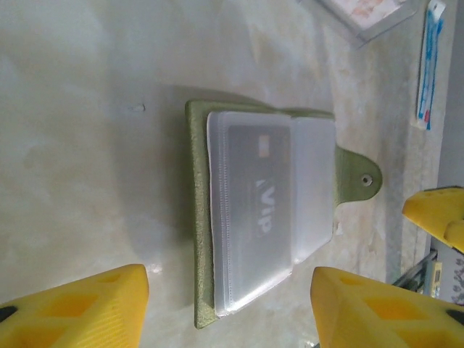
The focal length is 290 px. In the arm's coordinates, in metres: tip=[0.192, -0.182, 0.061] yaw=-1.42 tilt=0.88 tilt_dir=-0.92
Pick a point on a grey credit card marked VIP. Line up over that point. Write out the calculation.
Grey credit card marked VIP: at (254, 210)
Spot straight below the gripper: (152, 247)
Offset right in the picture ≈ 0.047 m
Offset up in the picture ≈ 0.013 m
Picture right, in the arm's axes = (cos(yaw), sin(yaw)) = (cos(-1.42), sin(-1.42)) = (0.150, -0.989)
Picture up, in the arm's axes = (-sin(yaw), cos(yaw)) = (0.989, 0.150)
Move = offset right * picture right + offset up * picture up = 0.047 * (0.150, -0.989) + 0.013 * (0.989, 0.150) = (0.020, -0.045) m
Goal = tip + move = (0.192, -0.182) + (0.020, -0.045) = (0.212, -0.227) m
Distance to move = sqrt(0.020^2 + (-0.045)^2) = 0.049 m
Lined up already (within 0.02 m)? 0.049 >= 0.02, so no
